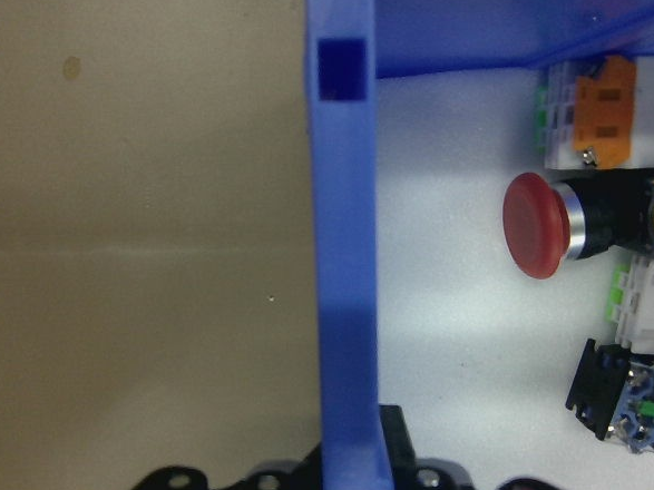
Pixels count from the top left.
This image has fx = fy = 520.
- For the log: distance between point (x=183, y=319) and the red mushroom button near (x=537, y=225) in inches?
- 6.3 in
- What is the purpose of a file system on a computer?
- A file system organises how data is stored on and retrieved from a storage device.
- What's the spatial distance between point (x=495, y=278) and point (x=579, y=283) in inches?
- 1.4 in
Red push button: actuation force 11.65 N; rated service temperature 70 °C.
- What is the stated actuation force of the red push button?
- 11.65 N
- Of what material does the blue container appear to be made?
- The blue container appears to be made of plastic.
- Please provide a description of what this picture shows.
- The picture shows a close overhead view of a blue container's edge between a brown surface and a pale interior, where a red mushroom-shaped push button and several small electrical components lie along the right side, with black gripper parts at the bottom.
